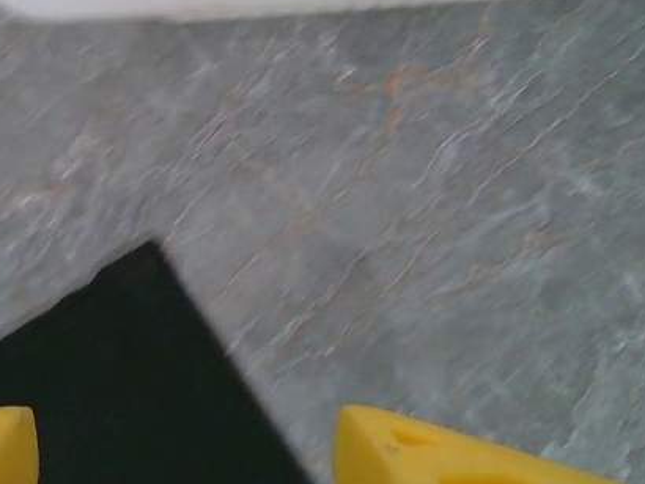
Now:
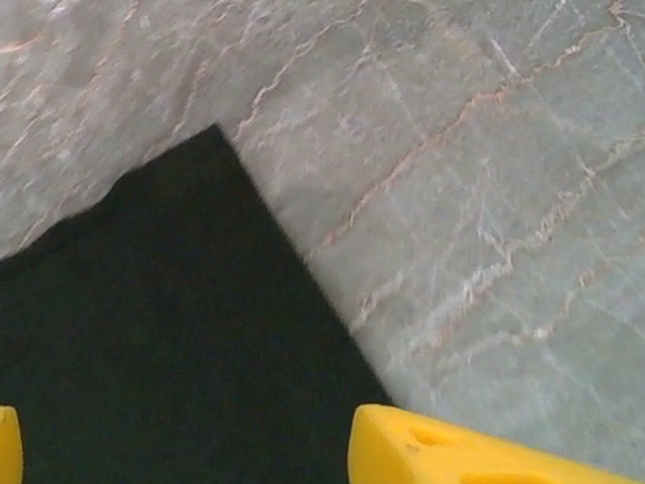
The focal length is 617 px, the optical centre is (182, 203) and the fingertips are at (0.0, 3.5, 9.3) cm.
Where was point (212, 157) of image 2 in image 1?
[151, 257]
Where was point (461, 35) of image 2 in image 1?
[282, 187]
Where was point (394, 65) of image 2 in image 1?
[248, 204]
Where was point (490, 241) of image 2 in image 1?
[300, 301]
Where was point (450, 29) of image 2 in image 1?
[276, 183]
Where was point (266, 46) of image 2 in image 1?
[179, 193]
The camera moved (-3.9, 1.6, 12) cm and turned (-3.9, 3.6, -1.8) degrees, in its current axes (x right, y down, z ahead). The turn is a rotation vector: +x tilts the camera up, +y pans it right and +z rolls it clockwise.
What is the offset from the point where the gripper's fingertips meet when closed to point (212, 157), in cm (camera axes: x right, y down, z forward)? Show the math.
In image 1: (151, 257)
Lens distortion: small
Corrected for the turn = (151, 257) rotated by (3.9, -3.6, 1.8) degrees = (111, 213)
Shift in x = 111 - 212 = -101 px
Pixels from centre = 111 - 182 = -71 px
Depth = (focal length * move right - pixels from centre * move ahead) / shift = (617 * (-3.9) - (-71) * 12) / (-101) = (-2406.3 - (-852)) / (-101) = -1554.3 / (-101) = 15.4 cm
Right of the camera = (x - centre x) * depth / focal length = (212 - 182) * 15.4 / 617 = 0.7 cm
Down from the camera = (y - centre y) * depth / focal length = (157 - 203) * 15.4 / 617 = -1.1 cm
Offset = (right, down, depth) - fingertips = (0.7, -1.1, 15.4) - (0.0, 3.5, 9.3) = (0.7, -4.6, 6.1) cm
Between the fingers? no
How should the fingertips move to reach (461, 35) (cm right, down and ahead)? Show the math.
In image 1: (282, 187)
Lens distortion: small
Corrected for the turn = (282, 187) rotated by (3.9, -3.6, 1.8) degrees = (244, 148)
Shift in x = 244 - 461 = -217 px
Pixels from centre = 244 - 182 = 62 px
Depth = (focal length * move right - pixels from centre * move ahead) / shift = (617 * (-3.9) - 62 * 12) / (-217) = (-2406.3 - 744) / (-217) = -3150.3 / (-217) = 14.5 cm
Right of the camera = (x - centre x) * depth / focal length = (461 - 182) * 14.5 / 617 = 6.6 cm
Down from the camera = (y - centre y) * depth / focal length = (35 - 203) * 14.5 / 617 = -3.9 cm
Offset = (right, down, depth) - fingertips = (6.6, -3.9, 14.5) - (0.0, 3.5, 9.3) = (6.6, -7.4, 5.2) cm
Between the fingers? no
